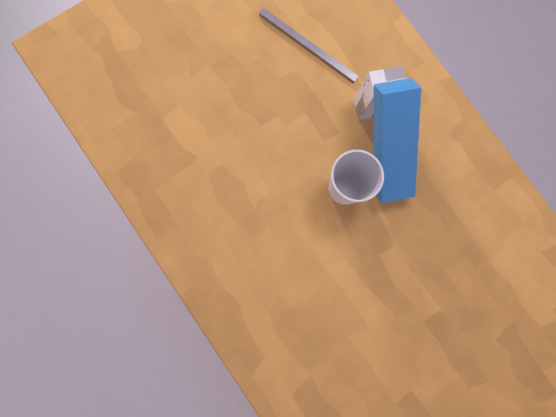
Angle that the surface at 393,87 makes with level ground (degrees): 46
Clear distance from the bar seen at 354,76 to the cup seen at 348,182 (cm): 15
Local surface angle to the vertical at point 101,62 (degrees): 90
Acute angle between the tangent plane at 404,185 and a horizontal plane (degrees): 43
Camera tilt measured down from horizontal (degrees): 81
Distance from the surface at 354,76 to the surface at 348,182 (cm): 18
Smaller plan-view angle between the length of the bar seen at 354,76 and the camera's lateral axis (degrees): 37
